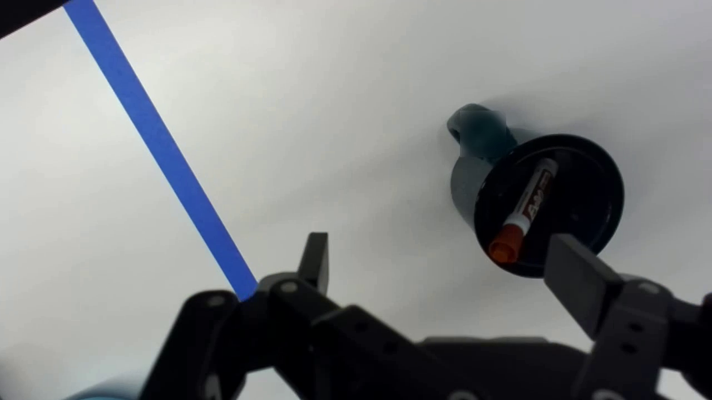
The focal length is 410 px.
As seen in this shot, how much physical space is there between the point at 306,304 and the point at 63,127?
336mm

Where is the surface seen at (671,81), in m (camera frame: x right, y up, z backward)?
(0.262, 0.100, -0.342)

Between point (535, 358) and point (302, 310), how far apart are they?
0.184ft

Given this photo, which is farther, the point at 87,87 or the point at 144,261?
the point at 144,261

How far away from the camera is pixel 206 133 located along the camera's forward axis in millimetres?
342

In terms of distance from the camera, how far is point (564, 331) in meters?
0.406

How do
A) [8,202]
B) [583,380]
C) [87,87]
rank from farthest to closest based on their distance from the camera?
[8,202] → [87,87] → [583,380]

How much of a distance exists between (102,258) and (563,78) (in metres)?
0.433

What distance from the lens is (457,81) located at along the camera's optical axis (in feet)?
1.104

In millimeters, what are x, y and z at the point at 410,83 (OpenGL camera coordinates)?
(43, 97, -335)

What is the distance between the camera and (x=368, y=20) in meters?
0.321

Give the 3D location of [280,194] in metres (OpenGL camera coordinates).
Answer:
(-0.068, 0.006, -0.359)

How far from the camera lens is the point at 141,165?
348mm

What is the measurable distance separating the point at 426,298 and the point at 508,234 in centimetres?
14.4

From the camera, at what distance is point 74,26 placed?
0.315 meters

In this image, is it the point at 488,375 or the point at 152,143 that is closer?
the point at 488,375

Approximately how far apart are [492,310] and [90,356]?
0.397 meters

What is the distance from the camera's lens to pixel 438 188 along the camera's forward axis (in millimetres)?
362

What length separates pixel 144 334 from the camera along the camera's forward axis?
396 millimetres

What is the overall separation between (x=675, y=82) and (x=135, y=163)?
45.9 centimetres

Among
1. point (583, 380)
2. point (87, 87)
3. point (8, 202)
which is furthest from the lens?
point (8, 202)

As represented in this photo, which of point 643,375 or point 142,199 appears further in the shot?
point 142,199

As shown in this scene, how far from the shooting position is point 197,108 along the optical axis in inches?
13.21
